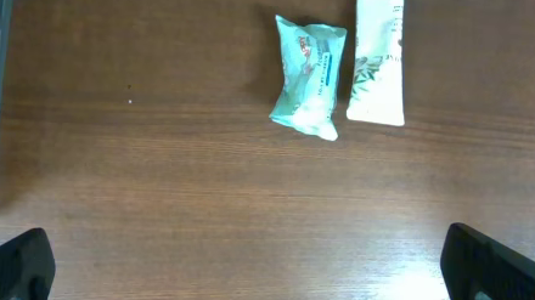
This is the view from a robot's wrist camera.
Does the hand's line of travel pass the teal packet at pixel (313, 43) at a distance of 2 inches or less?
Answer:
no
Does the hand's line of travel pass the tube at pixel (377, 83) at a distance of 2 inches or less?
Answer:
no
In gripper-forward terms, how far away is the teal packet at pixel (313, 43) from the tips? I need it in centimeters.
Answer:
Still 31.8 centimeters.
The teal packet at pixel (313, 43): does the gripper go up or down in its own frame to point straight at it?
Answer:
The gripper should go down.
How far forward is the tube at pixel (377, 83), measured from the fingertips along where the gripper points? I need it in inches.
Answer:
About 11.8 inches along the axis.
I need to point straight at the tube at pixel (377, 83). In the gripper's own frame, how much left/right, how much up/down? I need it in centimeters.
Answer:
It's 12.8 centimeters to the right and 8.0 centimeters down.
